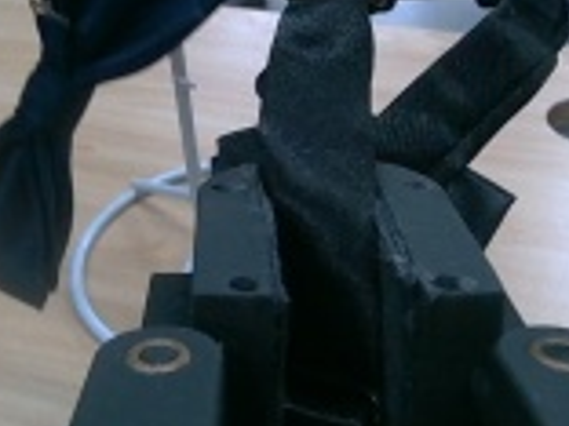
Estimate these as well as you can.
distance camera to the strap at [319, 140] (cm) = 10
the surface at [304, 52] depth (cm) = 10
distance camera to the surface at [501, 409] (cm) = 7
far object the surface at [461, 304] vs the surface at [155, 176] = surface at [155, 176]
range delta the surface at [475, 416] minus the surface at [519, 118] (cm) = -35
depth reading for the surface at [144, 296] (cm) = 33
